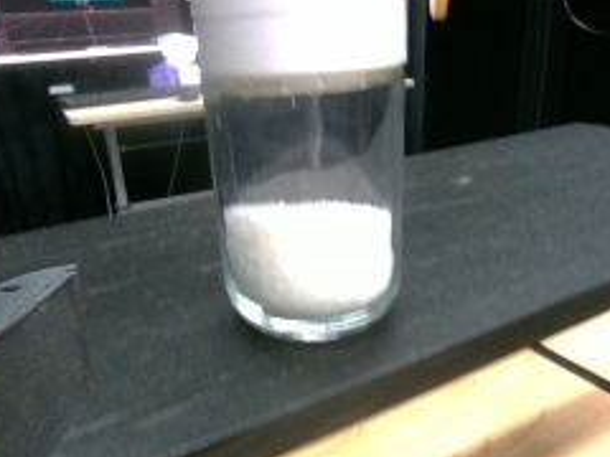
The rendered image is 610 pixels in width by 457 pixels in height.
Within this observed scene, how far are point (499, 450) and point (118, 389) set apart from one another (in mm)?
348

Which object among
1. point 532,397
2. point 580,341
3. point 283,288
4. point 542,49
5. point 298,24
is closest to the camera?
point 298,24

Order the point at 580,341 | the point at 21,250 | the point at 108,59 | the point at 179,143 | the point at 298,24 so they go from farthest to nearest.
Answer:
1. the point at 179,143
2. the point at 108,59
3. the point at 580,341
4. the point at 21,250
5. the point at 298,24

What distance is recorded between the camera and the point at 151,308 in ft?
0.66

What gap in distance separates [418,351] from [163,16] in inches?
68.72

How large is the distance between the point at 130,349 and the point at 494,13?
1695 millimetres

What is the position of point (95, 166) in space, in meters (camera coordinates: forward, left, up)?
(1.925, 0.733, 0.216)

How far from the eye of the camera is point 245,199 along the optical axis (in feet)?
0.51

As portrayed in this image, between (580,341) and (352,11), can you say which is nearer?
(352,11)

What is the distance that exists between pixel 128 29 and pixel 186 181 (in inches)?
20.85

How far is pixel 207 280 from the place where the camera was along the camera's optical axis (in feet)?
0.72

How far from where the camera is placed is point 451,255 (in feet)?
0.77

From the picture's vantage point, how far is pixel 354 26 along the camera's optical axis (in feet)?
0.45

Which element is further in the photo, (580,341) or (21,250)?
(580,341)

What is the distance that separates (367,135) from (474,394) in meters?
0.39

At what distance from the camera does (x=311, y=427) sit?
0.15 meters

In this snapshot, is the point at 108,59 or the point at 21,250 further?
the point at 108,59

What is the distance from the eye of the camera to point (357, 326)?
0.561ft

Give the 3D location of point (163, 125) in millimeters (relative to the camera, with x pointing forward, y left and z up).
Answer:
(1850, 472, 342)

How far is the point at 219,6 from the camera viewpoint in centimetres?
13.8

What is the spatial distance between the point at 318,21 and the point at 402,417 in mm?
385

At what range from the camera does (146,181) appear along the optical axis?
6.107 feet

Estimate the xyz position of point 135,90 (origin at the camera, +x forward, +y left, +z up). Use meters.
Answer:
(1.613, 0.492, 0.402)
